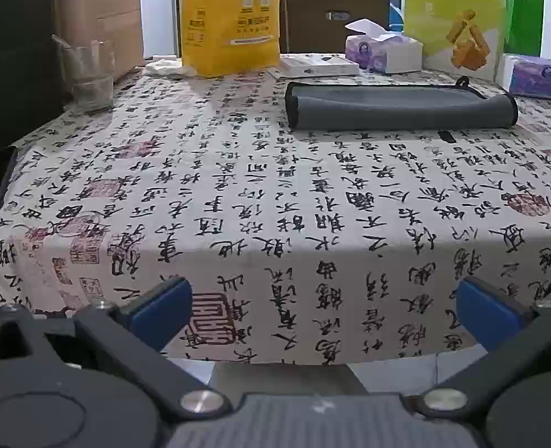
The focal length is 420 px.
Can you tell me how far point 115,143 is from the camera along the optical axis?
0.452 meters

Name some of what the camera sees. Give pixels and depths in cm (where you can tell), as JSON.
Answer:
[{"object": "grey towel", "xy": [399, 107], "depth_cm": 44.4}, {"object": "glass", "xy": [90, 73]}, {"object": "table", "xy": [327, 208], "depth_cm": 31.1}]

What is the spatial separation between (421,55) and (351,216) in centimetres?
57.7

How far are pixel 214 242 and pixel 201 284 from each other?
0.098 ft

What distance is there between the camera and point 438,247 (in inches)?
10.42

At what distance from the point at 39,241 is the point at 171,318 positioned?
8.57 inches

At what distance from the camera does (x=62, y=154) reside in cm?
43.2

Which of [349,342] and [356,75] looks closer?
[349,342]

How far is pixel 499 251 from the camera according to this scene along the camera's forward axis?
0.263 m

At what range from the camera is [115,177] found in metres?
0.369

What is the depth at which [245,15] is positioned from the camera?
0.675 m

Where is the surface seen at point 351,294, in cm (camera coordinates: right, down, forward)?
(5.1, 4.9, 27.9)

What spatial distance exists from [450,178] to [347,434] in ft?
1.086

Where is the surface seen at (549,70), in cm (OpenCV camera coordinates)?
(45.6, -24.9, 55.2)

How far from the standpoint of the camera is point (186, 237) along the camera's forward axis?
285 mm

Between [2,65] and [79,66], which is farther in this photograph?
[79,66]

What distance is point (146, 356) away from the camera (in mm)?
77

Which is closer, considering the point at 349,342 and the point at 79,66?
the point at 349,342
